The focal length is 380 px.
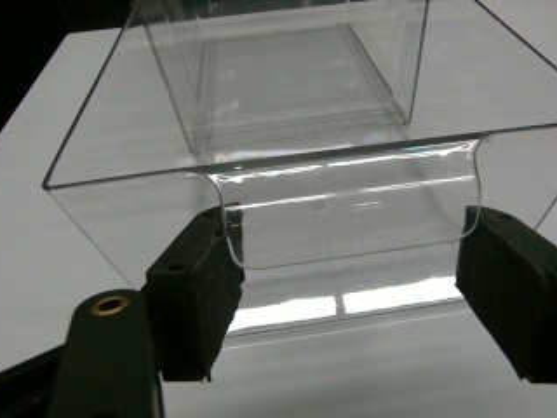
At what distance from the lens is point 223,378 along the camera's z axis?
0.548 feet

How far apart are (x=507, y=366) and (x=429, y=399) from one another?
3.8 cm

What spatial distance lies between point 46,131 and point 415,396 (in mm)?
312

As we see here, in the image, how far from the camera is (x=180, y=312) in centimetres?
7.3

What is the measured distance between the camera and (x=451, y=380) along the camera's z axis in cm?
15.2

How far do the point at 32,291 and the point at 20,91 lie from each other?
1.304 meters

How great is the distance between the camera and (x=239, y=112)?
0.291 metres

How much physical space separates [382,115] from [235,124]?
0.107 m

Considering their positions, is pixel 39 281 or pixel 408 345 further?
pixel 39 281

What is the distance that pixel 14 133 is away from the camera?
0.309 metres

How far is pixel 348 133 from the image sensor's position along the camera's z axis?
0.852 ft

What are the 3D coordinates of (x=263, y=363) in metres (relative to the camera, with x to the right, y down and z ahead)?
(-0.006, 0.069, 0.169)

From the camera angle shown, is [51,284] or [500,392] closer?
[500,392]

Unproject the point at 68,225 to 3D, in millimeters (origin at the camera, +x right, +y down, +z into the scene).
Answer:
(-124, 10, 238)

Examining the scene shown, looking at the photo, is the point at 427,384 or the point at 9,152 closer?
the point at 427,384

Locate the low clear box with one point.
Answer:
(329, 147)

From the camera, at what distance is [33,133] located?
305 mm

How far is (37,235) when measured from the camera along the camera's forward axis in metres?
0.235
